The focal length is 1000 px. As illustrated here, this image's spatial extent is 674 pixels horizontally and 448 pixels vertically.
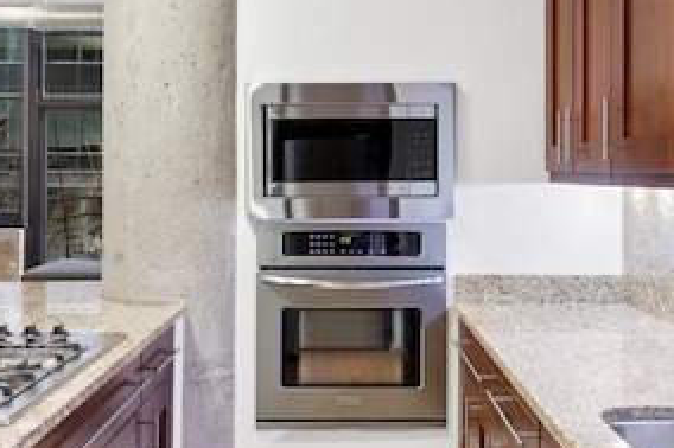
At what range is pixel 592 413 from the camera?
1830mm

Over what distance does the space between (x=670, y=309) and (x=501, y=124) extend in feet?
3.05

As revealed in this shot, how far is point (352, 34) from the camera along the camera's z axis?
357 centimetres

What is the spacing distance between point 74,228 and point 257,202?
19.8 ft

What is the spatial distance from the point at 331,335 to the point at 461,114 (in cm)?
91

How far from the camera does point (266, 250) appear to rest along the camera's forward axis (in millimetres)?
3534

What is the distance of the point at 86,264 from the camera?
347 inches

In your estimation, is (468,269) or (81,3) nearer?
(468,269)

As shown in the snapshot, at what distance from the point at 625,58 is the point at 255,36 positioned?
1.49 m

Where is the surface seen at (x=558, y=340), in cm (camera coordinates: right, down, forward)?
(60, 32, 269)

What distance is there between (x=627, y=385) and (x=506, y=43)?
175cm

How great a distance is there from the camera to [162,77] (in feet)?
11.4

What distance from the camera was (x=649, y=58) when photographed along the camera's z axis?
230 cm

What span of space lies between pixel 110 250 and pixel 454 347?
126cm

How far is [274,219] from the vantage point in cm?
349

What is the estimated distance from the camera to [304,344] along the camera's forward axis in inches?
139

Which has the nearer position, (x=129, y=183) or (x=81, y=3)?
(x=129, y=183)

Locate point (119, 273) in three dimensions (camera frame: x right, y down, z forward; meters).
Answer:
(-0.75, 0.18, 3.54)

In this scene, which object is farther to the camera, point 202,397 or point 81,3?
point 81,3

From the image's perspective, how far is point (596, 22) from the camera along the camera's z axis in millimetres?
2809

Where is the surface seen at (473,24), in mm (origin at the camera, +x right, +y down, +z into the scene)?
(483, -700, 3550)
